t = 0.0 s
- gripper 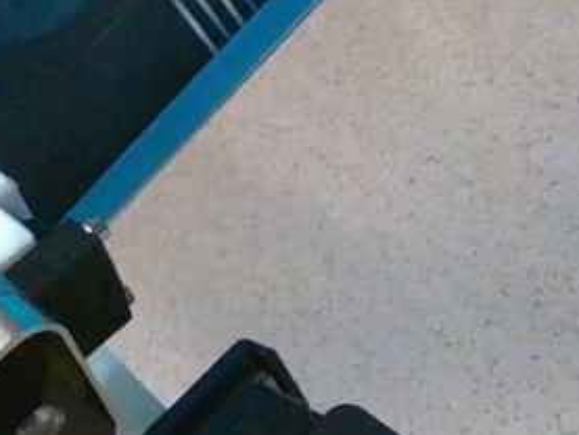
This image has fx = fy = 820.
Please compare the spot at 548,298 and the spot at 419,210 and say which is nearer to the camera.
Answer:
The spot at 548,298
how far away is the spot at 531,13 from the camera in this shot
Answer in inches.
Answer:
23.1 inches
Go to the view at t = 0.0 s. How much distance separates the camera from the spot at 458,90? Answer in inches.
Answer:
22.8 inches
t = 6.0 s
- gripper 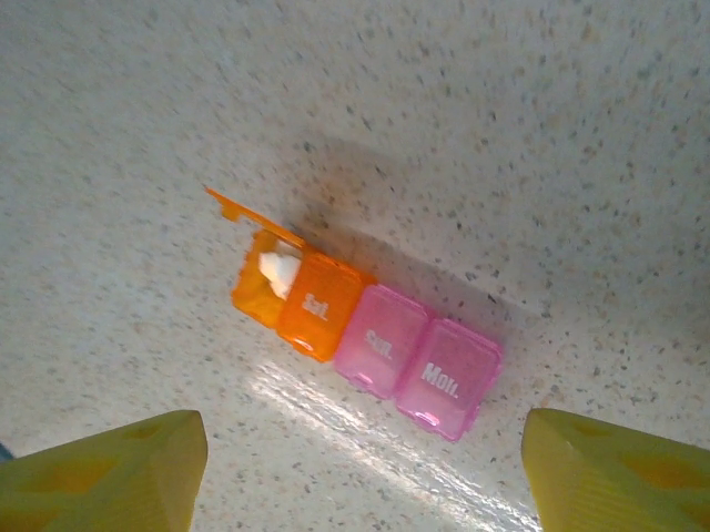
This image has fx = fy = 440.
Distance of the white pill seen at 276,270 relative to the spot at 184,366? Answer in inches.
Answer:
3.4 inches
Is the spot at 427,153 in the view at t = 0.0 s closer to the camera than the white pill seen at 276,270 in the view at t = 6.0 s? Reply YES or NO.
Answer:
NO
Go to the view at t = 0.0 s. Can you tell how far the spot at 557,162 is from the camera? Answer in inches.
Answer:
19.8 inches
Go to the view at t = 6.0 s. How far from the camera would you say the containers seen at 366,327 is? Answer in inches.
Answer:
6.6 inches
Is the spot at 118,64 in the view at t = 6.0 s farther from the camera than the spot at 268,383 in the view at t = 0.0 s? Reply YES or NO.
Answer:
YES
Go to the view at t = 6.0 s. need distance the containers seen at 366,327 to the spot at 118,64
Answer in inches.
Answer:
8.9 inches
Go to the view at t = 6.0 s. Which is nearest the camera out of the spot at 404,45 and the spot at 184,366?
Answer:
The spot at 404,45
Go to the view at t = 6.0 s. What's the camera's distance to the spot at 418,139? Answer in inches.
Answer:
7.3 inches
